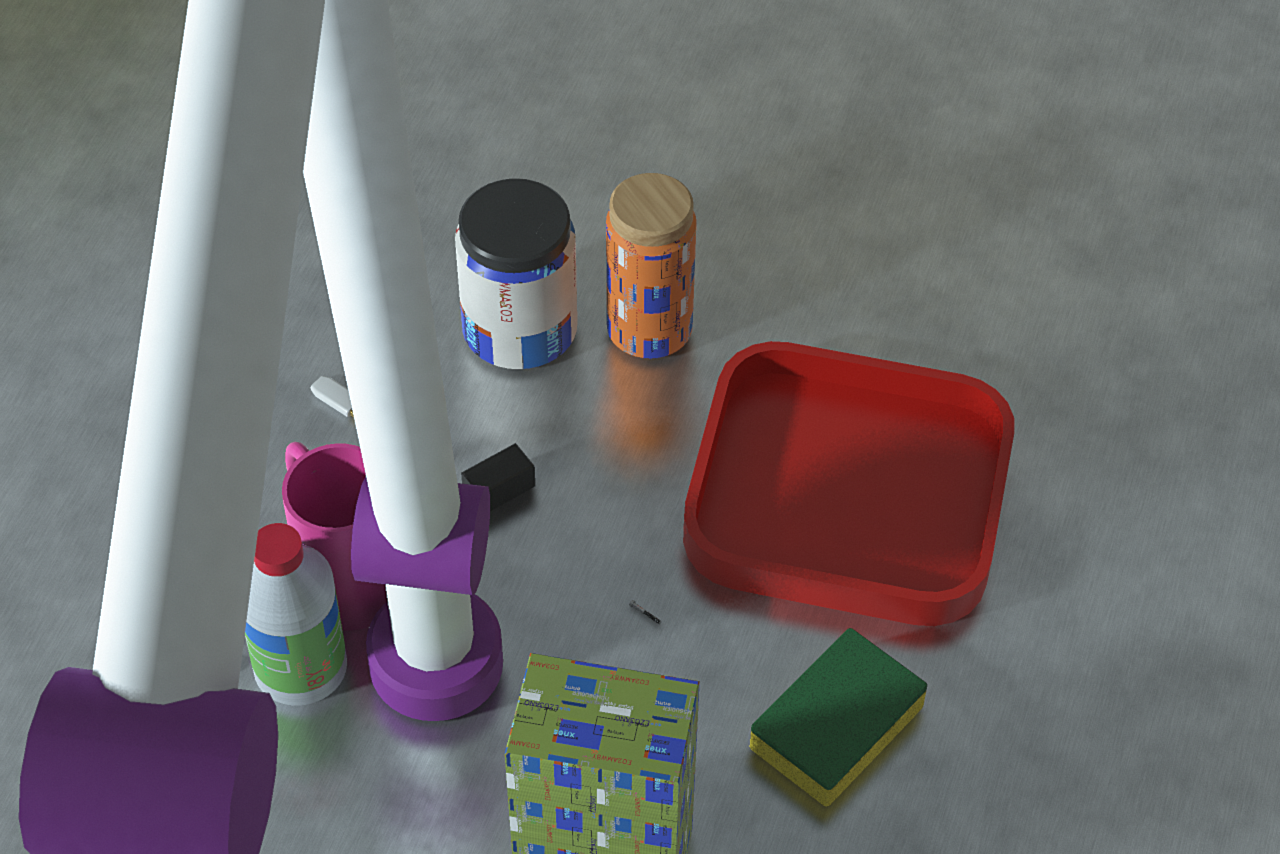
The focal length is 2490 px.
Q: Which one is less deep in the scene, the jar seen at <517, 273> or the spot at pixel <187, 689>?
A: spot at pixel <187, 689>
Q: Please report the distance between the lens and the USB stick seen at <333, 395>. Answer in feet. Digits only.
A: 5.6
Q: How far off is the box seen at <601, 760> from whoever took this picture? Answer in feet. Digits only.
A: 4.4
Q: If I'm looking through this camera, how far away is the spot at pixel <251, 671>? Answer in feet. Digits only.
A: 5.2
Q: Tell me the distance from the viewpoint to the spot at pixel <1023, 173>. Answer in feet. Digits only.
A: 6.1
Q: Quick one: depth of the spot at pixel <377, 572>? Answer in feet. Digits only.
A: 4.8
